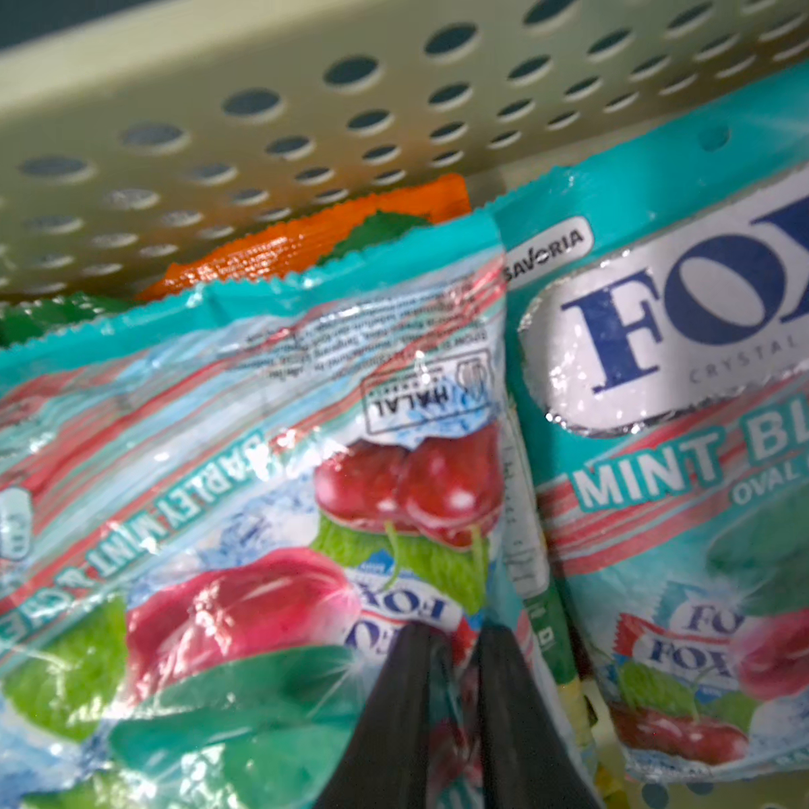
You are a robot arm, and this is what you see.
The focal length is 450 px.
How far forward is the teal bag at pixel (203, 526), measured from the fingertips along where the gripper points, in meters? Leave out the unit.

0.012

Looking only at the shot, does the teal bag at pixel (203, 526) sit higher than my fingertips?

yes

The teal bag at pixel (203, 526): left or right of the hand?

left

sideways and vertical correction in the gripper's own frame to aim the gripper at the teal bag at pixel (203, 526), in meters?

left: 0.052; up: 0.021

